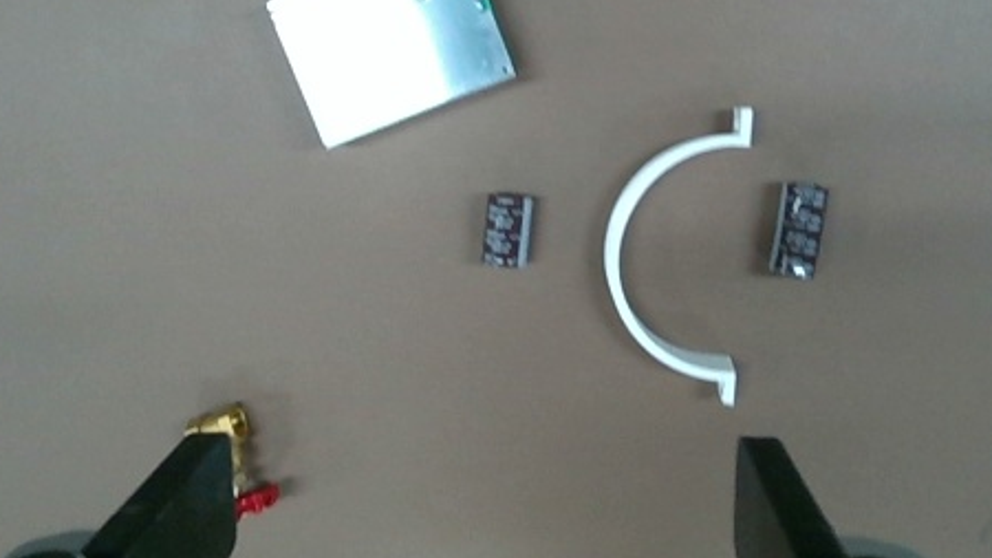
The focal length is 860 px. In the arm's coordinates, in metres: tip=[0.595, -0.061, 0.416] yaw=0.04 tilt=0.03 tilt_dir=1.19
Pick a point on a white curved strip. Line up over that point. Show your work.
White curved strip: pixel (695, 362)
Going straight down, the gripper lands at: (517, 217)
Gap right in the picture ≈ 0.118 m
Gap up in the picture ≈ -0.104 m
Picture right, in the arm's axes = (cos(yaw), sin(yaw)) = (cos(0.04), sin(0.04)) = (0.999, 0.040)
Picture up, in the arm's axes = (-sin(yaw), cos(yaw)) = (-0.040, 0.999)
Move = gap right * picture right + gap up * picture up = 0.118 * (0.999, 0.040) + (-0.104) * (-0.040, 0.999) = (0.122, -0.099) m
Target = tip + move = (0.595, -0.061) + (0.122, -0.099) = (0.717, -0.160) m
Distance to move = sqrt(0.122^2 + (-0.099)^2) = 0.157 m
Already lined up (within 0.02 m)? 0.157 >= 0.02, so no
